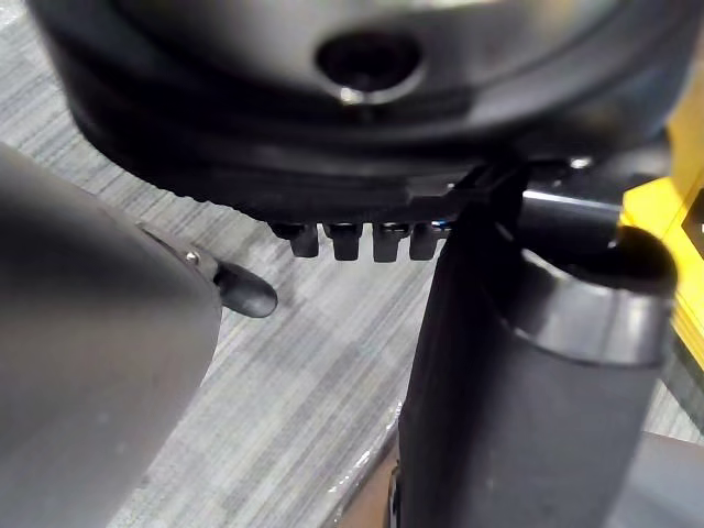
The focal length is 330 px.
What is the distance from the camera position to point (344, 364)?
0.621m

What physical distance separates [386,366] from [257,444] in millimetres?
268

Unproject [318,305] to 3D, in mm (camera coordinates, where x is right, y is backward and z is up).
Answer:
(-87, -597, -44)

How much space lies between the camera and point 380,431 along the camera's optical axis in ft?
2.153

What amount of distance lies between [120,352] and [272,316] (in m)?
0.469

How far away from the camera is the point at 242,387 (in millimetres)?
566

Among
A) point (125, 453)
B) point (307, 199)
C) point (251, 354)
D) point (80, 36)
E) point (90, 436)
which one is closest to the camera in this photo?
point (80, 36)

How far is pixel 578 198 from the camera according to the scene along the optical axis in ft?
0.158

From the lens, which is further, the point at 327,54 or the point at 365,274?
the point at 365,274

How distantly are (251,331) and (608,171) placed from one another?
22.63 inches

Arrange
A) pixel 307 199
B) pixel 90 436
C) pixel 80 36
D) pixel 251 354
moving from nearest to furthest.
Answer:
pixel 80 36 < pixel 307 199 < pixel 90 436 < pixel 251 354

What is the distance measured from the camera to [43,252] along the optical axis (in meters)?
0.088

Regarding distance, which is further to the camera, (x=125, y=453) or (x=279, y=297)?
(x=279, y=297)

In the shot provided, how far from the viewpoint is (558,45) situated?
0.036 m

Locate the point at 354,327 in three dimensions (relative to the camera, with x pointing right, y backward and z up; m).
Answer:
(-0.022, -0.622, -0.087)

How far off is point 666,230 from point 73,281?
81.3 centimetres

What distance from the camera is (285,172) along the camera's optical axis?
0.052 m

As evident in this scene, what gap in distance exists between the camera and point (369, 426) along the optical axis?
2.125ft

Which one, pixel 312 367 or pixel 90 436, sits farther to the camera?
pixel 312 367

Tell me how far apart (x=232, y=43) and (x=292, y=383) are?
604 mm

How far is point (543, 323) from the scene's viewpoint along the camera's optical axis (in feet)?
0.133

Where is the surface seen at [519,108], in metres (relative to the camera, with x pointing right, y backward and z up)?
(0.019, -0.041, 0.022)
